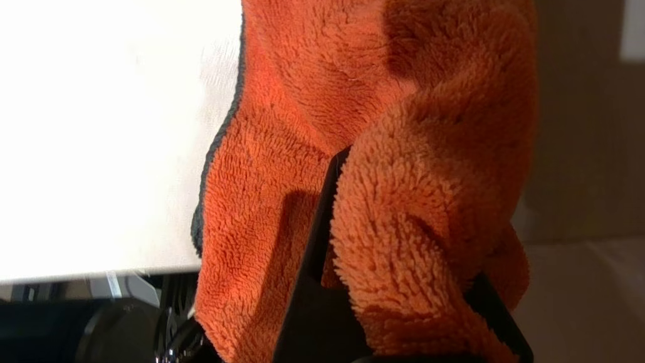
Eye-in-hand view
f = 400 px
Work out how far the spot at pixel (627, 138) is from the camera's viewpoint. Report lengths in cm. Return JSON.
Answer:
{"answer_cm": 14.9}
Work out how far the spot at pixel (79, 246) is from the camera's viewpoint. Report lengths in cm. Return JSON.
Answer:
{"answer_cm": 19.1}
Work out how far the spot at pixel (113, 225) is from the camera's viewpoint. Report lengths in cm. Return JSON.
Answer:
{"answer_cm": 18.5}
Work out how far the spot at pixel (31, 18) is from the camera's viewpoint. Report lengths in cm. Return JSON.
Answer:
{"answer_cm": 15.5}
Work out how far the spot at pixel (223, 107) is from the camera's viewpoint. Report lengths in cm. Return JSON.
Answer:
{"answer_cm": 16.1}
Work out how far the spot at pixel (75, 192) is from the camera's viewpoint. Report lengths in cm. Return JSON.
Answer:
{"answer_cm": 18.1}
